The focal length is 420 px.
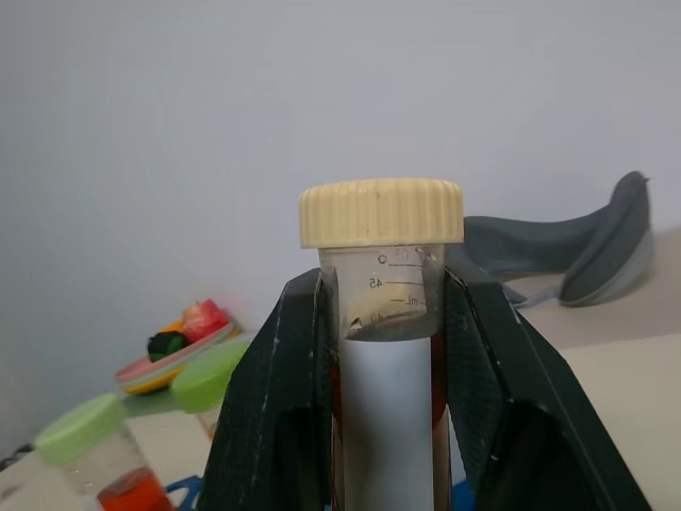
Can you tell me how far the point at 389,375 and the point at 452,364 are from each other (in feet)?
0.041

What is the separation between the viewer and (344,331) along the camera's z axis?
3.16 inches

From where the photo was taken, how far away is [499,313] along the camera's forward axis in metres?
0.069

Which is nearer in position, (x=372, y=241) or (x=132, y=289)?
(x=372, y=241)

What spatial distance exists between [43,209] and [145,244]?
11.42 inches

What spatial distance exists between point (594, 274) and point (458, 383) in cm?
29.7

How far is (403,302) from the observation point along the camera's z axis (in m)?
0.077

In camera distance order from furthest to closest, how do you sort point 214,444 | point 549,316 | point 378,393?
point 549,316, point 378,393, point 214,444

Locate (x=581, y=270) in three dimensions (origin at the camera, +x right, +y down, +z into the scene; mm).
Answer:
(190, 7, 314)

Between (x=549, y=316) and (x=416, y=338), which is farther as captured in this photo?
(x=549, y=316)

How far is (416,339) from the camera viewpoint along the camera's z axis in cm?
7.7

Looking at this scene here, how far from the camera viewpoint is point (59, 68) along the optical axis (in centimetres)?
76.5

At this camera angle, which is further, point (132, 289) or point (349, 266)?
point (132, 289)

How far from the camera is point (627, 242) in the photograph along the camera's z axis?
310 mm

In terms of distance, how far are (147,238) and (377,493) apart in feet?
2.574

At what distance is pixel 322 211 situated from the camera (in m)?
0.078

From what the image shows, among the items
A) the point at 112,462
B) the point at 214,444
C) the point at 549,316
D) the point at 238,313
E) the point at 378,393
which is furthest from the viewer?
the point at 238,313

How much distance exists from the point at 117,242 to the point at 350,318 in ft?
2.765

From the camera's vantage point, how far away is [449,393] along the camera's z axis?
8.1 cm

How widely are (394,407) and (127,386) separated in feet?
2.217

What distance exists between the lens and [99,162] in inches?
30.42

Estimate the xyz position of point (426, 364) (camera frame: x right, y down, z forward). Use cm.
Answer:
(1.8, 1.9, 7.9)

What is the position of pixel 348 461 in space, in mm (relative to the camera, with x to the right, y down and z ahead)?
(3, 39, 81)
